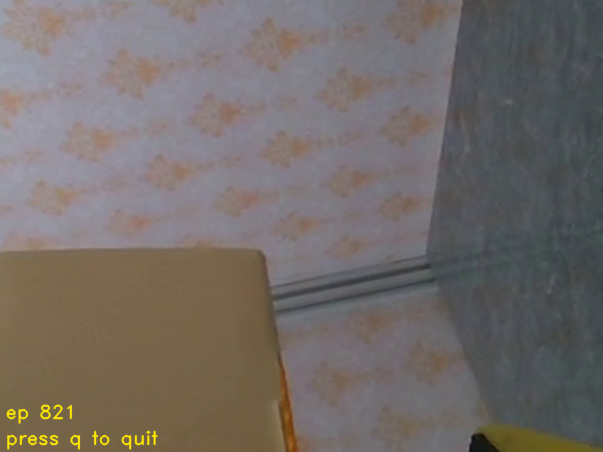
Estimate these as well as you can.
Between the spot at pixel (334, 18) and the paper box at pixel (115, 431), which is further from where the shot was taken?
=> the spot at pixel (334, 18)
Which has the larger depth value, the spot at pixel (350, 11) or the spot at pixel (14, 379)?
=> the spot at pixel (350, 11)
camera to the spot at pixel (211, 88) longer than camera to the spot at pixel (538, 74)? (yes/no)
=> yes
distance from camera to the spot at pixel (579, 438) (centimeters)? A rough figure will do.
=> approximately 55cm
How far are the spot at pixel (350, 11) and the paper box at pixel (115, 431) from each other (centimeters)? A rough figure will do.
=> approximately 54cm
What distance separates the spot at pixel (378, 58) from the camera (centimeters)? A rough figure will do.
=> approximately 63cm
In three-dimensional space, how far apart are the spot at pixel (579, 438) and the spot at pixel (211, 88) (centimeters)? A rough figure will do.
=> approximately 41cm
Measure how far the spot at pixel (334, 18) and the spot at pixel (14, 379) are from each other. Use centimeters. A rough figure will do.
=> approximately 54cm
